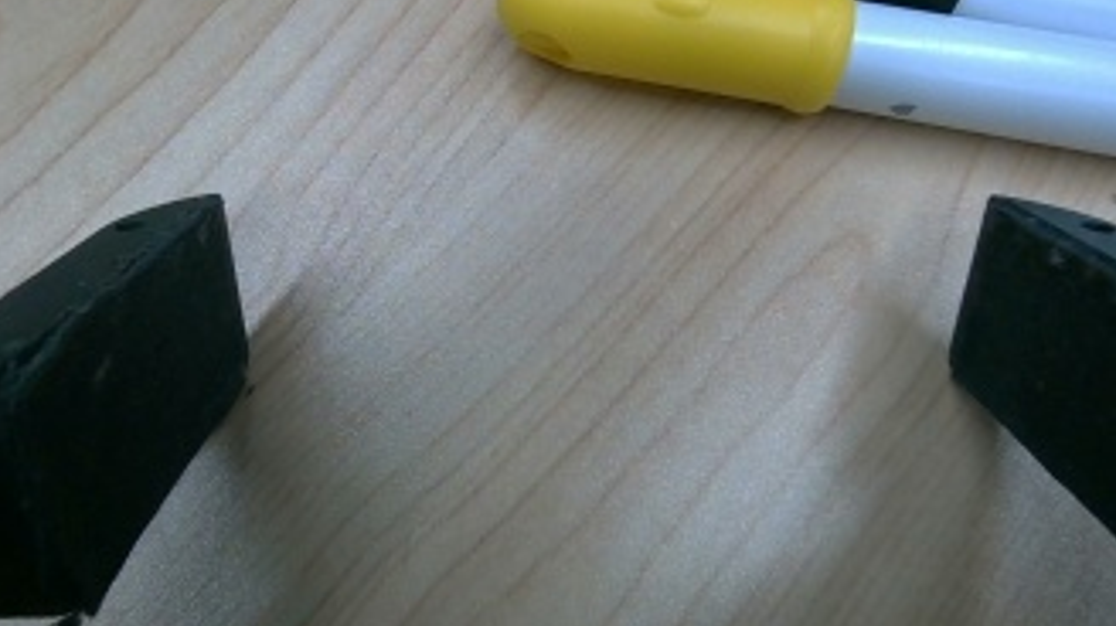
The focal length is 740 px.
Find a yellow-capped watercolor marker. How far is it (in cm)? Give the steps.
Pixel: (620, 15)
Edges: (877, 112), (892, 8)
Size in the image = sqrt((892 - 877)^2 + (112 - 8)^2) = 105 px
True size: about 1.4 cm
Distance = focal length * true size / size in the image = 740 * 1.4 / 105 = 9.9 cm
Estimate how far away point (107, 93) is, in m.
0.109
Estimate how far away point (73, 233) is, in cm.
10.1
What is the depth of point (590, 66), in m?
0.103
